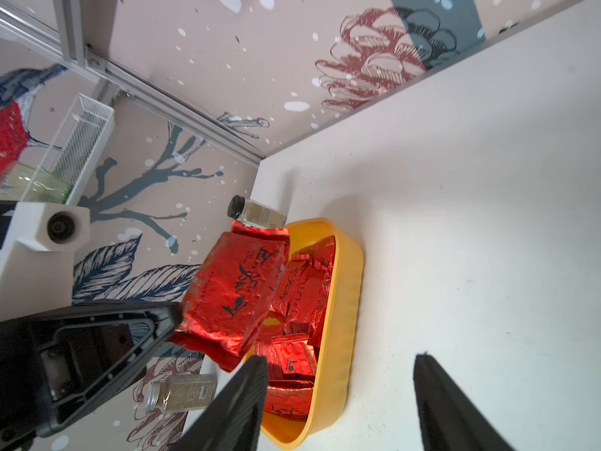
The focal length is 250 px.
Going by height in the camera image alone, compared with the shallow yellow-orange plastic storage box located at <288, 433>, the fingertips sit higher.
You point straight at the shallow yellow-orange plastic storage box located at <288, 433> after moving 5.7 centimetres left and 23.9 centimetres down.
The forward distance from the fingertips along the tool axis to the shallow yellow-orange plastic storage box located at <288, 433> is 9.4 centimetres.
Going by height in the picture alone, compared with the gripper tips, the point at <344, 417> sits lower.
